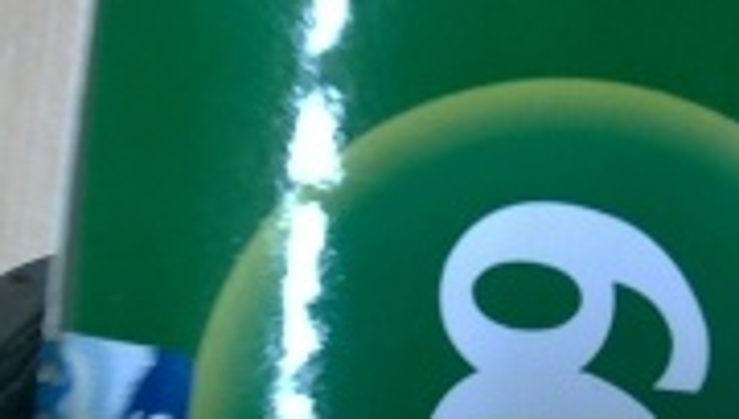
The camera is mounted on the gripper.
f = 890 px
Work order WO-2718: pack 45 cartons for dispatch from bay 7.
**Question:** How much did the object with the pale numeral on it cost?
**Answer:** The photo doesn't show its price, so I can't tell.

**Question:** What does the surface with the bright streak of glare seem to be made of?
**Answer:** It looks like glossy printed card or plastic, though the photo doesn't make it certain which.

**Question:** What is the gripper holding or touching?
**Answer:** Nothing that can be clearly seen.

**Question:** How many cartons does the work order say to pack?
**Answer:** The work order says to pack 45 cartons.

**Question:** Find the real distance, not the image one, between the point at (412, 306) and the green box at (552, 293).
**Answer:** about 1.1 cm

